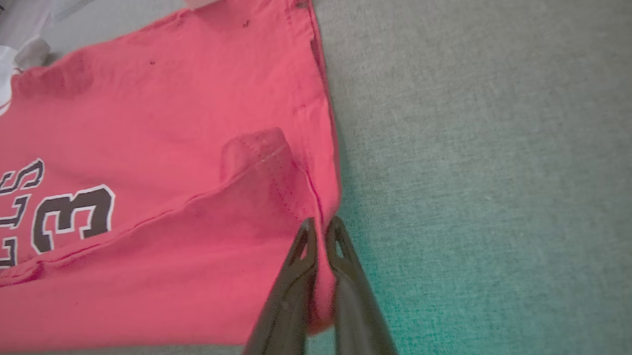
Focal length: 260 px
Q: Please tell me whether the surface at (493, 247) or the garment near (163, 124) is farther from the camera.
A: The garment near (163, 124)
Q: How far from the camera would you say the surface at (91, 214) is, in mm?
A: Approximately 161 mm
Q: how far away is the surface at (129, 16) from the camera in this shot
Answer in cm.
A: Approximately 25.0 cm
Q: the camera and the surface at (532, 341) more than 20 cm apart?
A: No
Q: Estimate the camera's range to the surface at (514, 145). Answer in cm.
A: Approximately 11.7 cm
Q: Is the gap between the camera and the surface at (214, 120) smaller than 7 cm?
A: No
